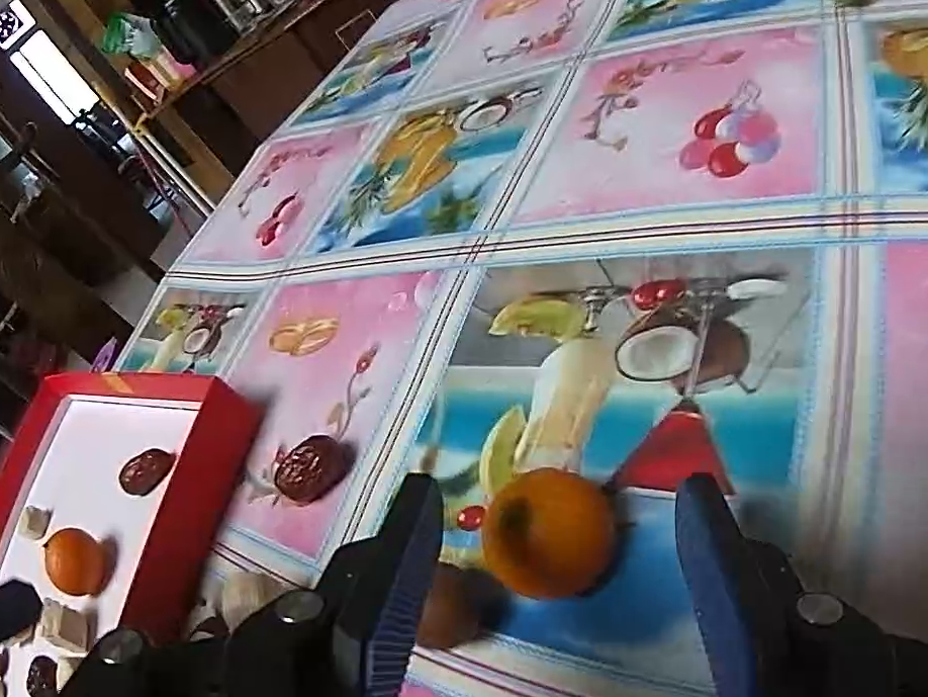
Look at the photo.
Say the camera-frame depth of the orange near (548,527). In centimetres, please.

13.5

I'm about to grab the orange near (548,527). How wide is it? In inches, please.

1.2

